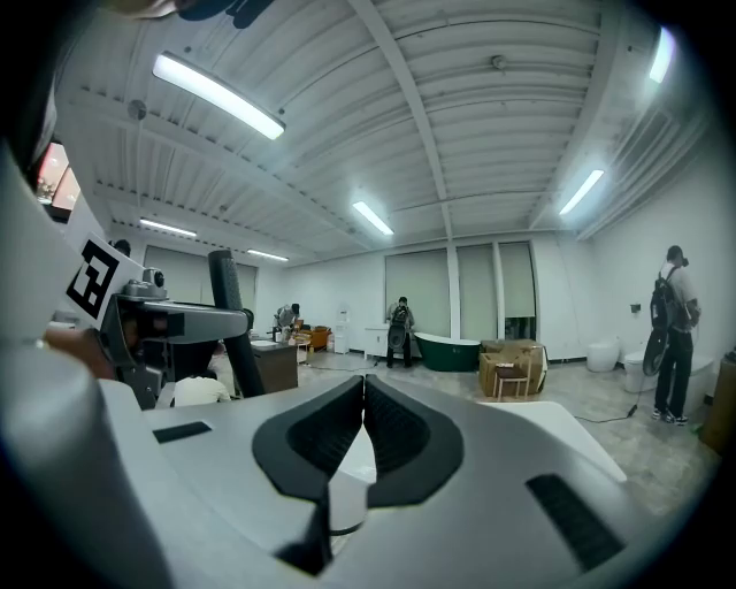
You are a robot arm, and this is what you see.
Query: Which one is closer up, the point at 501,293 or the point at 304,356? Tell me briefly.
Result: The point at 501,293 is closer.
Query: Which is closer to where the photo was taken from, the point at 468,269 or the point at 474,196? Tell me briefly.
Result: the point at 474,196
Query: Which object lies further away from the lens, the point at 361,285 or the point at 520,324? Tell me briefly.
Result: My answer is the point at 361,285.
